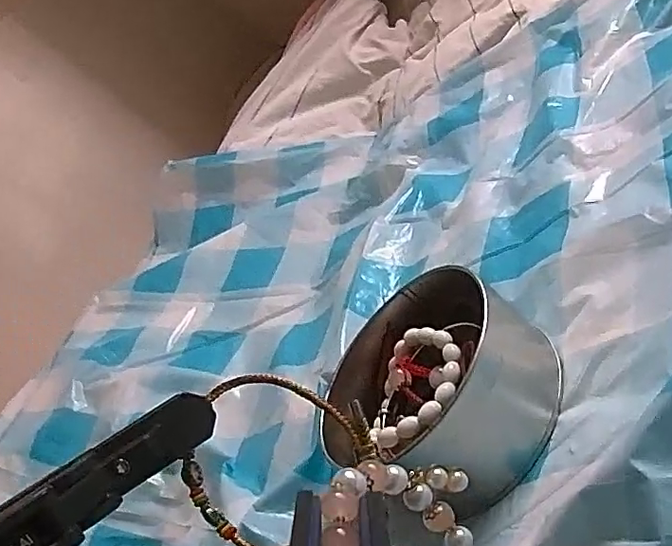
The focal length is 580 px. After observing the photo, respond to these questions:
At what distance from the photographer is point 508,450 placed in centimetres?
20.0

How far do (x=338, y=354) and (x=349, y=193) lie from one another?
266 mm

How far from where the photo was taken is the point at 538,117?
37.9cm

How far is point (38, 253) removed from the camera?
850mm

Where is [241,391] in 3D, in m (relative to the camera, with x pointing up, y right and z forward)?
(-0.093, -0.076, 0.453)

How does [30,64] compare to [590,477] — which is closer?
[590,477]

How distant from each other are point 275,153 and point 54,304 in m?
0.438

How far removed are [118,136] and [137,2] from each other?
1.226ft

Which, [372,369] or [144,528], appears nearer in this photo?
[372,369]

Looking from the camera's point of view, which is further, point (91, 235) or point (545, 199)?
point (91, 235)

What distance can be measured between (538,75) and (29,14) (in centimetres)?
100.9

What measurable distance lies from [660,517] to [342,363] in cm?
16.9

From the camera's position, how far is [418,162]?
496 millimetres

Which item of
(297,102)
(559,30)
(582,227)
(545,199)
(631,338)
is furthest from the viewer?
(297,102)

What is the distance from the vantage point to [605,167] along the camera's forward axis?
27.2 centimetres

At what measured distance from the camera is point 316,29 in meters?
0.831

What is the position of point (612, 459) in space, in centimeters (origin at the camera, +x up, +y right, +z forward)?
(-5.1, 7.9, 14.7)

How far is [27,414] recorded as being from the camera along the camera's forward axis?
0.497 metres

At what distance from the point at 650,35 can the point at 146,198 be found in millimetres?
848

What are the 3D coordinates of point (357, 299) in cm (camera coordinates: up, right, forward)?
(-1.6, 1.4, 36.7)

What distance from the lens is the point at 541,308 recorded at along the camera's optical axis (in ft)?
0.815

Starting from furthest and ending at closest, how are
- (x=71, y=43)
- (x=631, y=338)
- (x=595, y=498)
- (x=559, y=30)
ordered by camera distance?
(x=71, y=43)
(x=559, y=30)
(x=631, y=338)
(x=595, y=498)

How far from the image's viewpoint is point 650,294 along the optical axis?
0.655 feet
